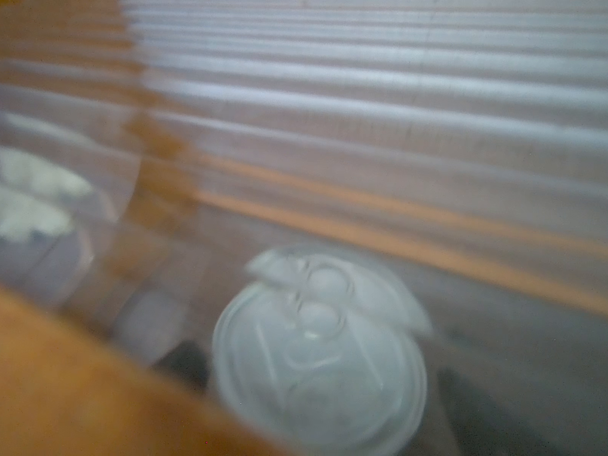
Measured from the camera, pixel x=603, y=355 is 134 mm away.
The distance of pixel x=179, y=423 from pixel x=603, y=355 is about 217 mm.
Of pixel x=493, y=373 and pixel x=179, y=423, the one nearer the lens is pixel x=179, y=423.
